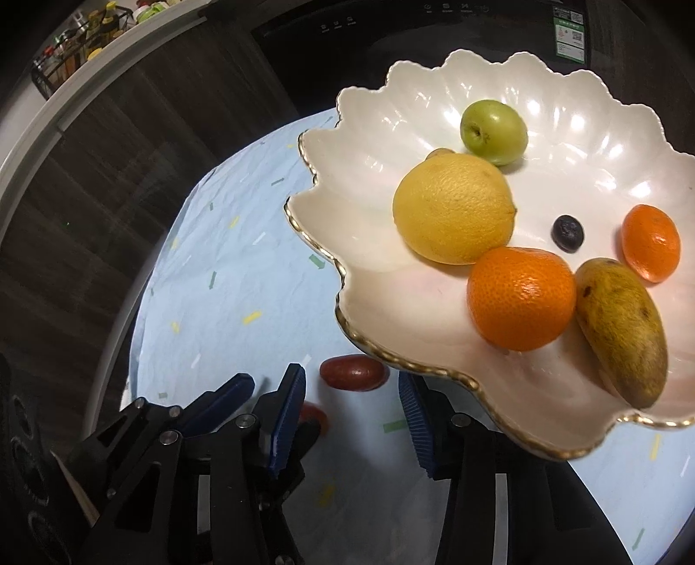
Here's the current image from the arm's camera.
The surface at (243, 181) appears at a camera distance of 0.264 meters.
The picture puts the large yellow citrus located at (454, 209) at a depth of 0.097 meters.
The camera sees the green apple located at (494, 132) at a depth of 0.124 meters.
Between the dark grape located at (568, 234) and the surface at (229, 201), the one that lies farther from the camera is the surface at (229, 201).
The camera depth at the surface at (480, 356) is 0.087 meters.
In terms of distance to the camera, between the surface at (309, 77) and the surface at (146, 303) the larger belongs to the surface at (309, 77).
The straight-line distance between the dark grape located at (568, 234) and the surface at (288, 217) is 0.144 meters.
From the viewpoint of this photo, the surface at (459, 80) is 0.155 meters away.
